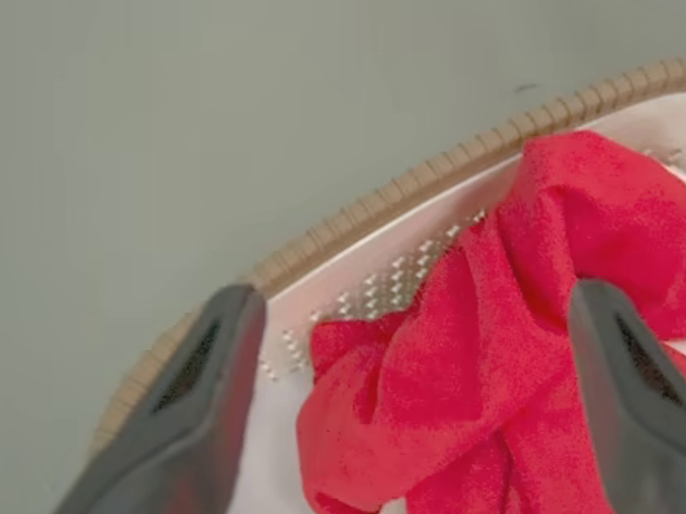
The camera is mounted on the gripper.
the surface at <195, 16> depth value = 0.440 meters
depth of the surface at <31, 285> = 0.398 meters
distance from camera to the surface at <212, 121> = 0.422 meters
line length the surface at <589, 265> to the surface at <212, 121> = 0.251 meters
